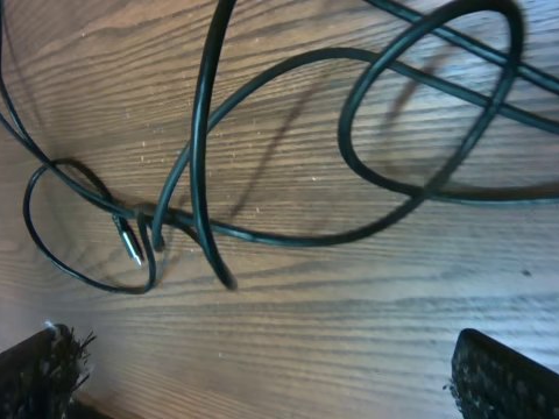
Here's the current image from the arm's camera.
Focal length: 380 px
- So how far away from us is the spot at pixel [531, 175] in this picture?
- 14.9 cm from the camera.
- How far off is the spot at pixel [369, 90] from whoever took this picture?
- The camera is 17.1 cm from the spot at pixel [369, 90].
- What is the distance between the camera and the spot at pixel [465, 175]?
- 16.2 cm.
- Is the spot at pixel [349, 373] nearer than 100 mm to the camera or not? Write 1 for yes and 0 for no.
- 0
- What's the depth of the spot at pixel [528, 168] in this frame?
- That's 14.9 cm.
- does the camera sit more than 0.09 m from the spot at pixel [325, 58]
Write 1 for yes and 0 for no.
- 1
